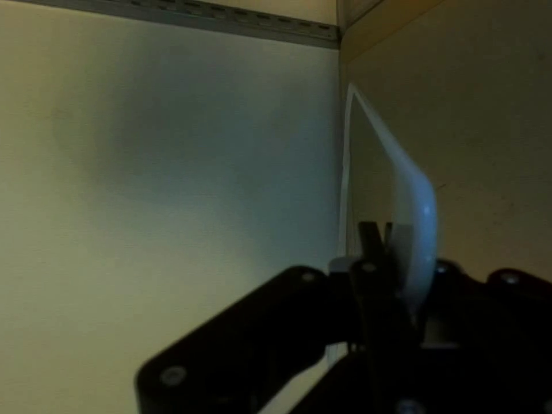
How long would a straight line from the spot at pixel (142, 117) to the spot at pixel (489, 230) be?
(1) 54.0 inches
(2) 16.3 inches
(3) 36.2 inches
(4) 24.3 inches
=> (2)
Between the spot at pixel (475, 88) and the spot at pixel (142, 117), which is at greater depth?
(1) the spot at pixel (475, 88)
(2) the spot at pixel (142, 117)
=> (2)
Judge whether the spot at pixel (512, 188) lies more than 30 inches away from the camera.
(1) No
(2) Yes
=> (1)
Tell me the depth offset from the spot at pixel (457, 130) to the spot at pixel (137, 311).
(1) 4.2 inches
(2) 6.0 inches
(3) 3.0 inches
(4) 8.4 inches
=> (1)
From this vantage point, how far off is the spot at pixel (355, 135)?
(1) 11.8 inches
(2) 5.9 inches
(3) 23.6 inches
=> (3)
I want to know how far the spot at pixel (489, 230) is from the camera.
(1) 1.6 inches
(2) 7.2 inches
(3) 3.4 inches
(4) 15.3 inches
=> (4)
If you measured straight from the spot at pixel (475, 88) to the spot at pixel (137, 311) with a ruler, what would you get?
(1) 17.9 inches
(2) 9.2 inches
(3) 4.7 inches
=> (1)
